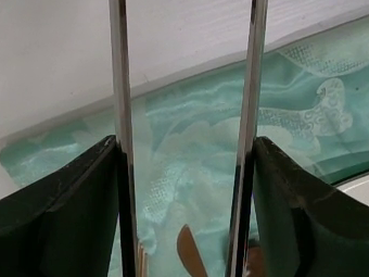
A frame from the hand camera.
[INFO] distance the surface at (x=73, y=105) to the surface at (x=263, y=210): 19cm.
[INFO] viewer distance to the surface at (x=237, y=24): 26cm.
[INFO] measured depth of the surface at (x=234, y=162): 30cm.
